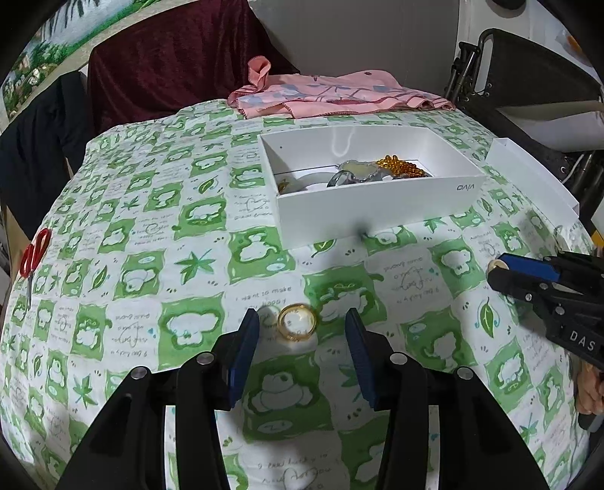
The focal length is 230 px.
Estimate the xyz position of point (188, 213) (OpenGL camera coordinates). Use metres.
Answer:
(-0.099, 0.037, -0.182)

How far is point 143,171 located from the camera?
24.2cm

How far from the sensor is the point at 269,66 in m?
0.387

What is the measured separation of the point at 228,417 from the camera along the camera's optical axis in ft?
0.299

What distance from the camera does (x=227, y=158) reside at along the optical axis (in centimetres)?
23.9

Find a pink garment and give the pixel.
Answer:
[332, 94]

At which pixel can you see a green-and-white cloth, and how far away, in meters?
(125, 241), 0.164 meters

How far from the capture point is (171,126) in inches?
13.21

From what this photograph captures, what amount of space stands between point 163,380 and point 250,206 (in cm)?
14.8

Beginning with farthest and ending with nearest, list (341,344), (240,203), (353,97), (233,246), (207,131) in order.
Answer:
1. (353,97)
2. (207,131)
3. (240,203)
4. (233,246)
5. (341,344)

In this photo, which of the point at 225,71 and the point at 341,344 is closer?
the point at 341,344

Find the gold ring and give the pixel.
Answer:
(297,323)

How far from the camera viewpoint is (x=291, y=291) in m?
0.138

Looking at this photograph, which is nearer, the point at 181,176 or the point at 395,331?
the point at 395,331

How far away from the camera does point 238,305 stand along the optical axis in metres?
0.131

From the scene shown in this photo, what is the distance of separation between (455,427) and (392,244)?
0.133m

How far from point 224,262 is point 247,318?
2.23 inches

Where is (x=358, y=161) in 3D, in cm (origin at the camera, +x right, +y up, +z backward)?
(5.7, 9.9, -22.3)

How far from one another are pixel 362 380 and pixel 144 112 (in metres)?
0.644

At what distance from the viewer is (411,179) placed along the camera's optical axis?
0.136 m
